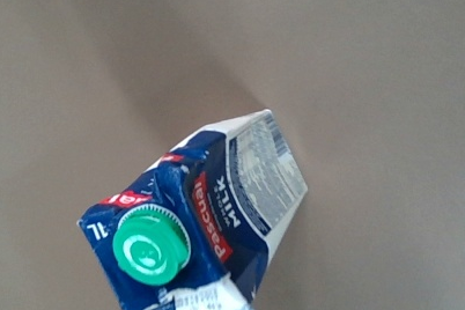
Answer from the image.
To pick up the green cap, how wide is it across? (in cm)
The green cap: about 3.1 cm.
